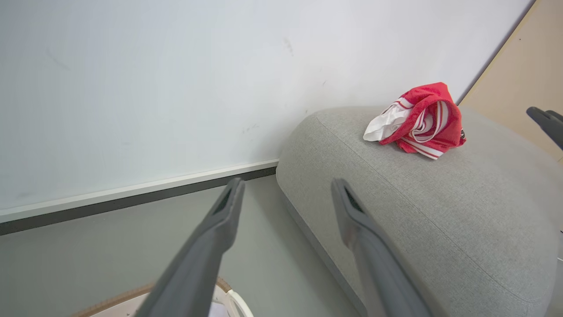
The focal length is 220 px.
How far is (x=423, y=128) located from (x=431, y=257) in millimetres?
222

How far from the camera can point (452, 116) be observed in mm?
357

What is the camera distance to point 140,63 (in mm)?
377

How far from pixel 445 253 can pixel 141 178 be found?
0.644 m

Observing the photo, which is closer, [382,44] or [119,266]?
[119,266]

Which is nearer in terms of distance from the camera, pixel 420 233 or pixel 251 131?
pixel 420 233

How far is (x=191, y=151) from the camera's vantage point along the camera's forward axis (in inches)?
21.96

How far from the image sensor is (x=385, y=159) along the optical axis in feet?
1.344

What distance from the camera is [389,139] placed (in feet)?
1.362

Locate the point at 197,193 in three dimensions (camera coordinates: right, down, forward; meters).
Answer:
(-0.257, 0.076, 0.652)

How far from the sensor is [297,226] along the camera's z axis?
657 mm

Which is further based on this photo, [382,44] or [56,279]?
[382,44]

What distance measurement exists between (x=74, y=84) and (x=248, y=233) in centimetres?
48.4

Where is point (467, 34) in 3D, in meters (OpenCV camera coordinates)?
(0.778, -0.562, 0.857)

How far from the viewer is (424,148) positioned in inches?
15.86

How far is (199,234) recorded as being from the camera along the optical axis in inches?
2.95

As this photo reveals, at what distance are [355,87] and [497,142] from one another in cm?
42.7
